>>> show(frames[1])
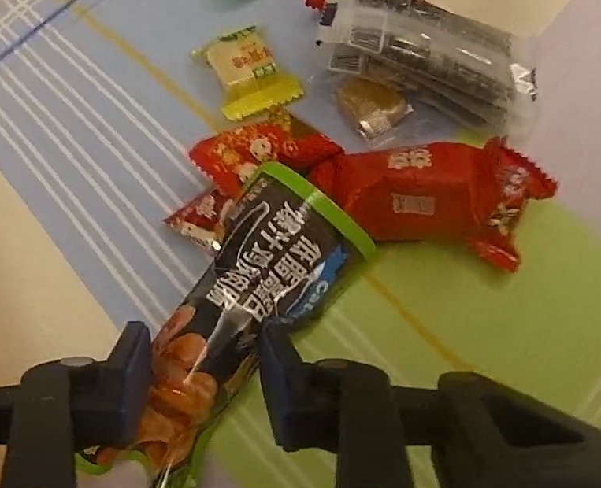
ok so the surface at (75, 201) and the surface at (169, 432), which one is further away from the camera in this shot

That would be the surface at (75, 201).

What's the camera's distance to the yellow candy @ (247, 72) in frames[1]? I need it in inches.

That's 9in.

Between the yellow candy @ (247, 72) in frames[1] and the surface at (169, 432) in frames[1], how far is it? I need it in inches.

~5in

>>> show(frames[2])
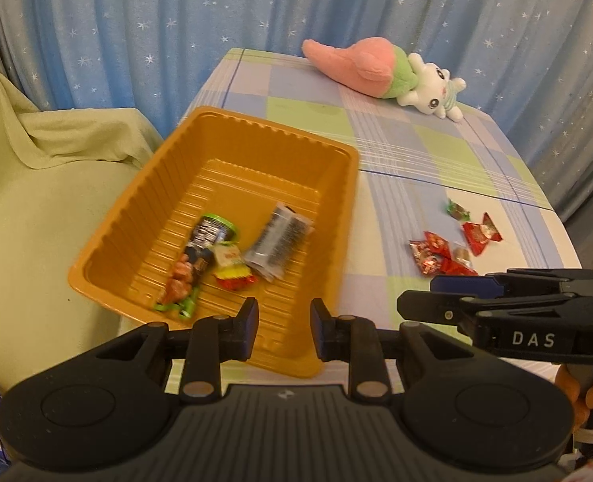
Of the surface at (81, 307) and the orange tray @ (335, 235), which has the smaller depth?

The orange tray @ (335, 235) sits closer.

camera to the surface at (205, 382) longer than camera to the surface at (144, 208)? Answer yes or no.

no

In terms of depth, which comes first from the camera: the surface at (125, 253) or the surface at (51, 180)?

Looks like the surface at (125, 253).

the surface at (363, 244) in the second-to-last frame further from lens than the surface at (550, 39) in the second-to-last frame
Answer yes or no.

no

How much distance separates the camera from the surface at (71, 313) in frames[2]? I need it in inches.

It's 20in away.

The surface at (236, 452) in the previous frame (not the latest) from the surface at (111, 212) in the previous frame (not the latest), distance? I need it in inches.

I'd say 4in.

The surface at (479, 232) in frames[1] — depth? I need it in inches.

Approximately 7in.

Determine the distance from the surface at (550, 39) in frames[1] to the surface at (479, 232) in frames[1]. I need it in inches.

It comes to 4in.

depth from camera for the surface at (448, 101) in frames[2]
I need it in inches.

The surface at (448, 101) in frames[2] sits about 23in away.

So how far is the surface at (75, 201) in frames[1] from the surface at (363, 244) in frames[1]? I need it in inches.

Best guess: 4in.

